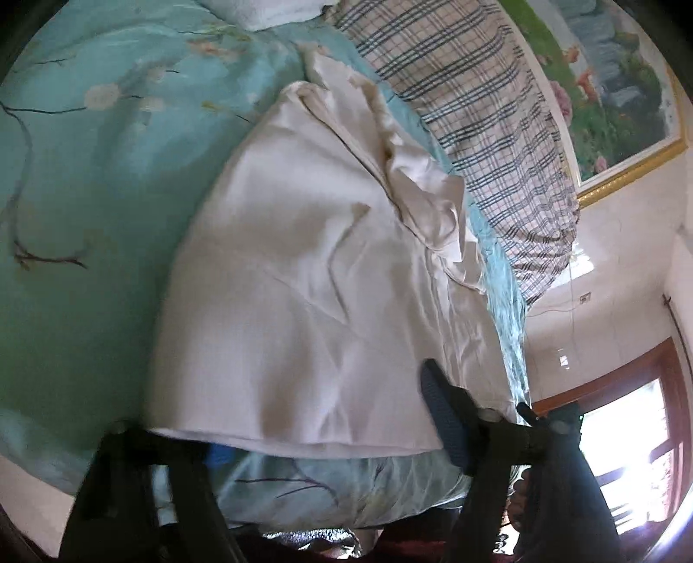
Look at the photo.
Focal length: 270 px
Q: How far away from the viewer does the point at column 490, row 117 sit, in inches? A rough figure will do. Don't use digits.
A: Twenty inches
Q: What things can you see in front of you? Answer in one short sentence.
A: I can see a cream-white garment, a teal patterned cover, a plaid cloth item, a gold-framed picture, a wood-framed opening and black gripper fingers.
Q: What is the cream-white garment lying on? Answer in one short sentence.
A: The cream-white garment is lying on a teal surface with a branch pattern.
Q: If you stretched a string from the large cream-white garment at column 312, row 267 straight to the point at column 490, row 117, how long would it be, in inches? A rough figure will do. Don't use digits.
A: Twenty-seven inches
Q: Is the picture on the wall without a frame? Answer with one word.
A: No
